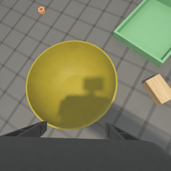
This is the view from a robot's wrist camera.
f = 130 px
Which lies at a shorter distance from the camera: the block at pixel (159,89) or the nut at pixel (41,9)?
=> the block
What's the range from the camera to the bowl at pixel (71,85)?
=> 33.8 cm
Which is closer: the surface at (132,62), the surface at (12,34)?
=> the surface at (132,62)
Please report the distance between the lens and the tray at pixel (156,28).
=> 35.6 cm
the depth at the surface at (25,117)?
=> 33.3 cm
How far from the block at pixel (159,89) is the tray at pixel (156,28)?
=> 17.8 cm
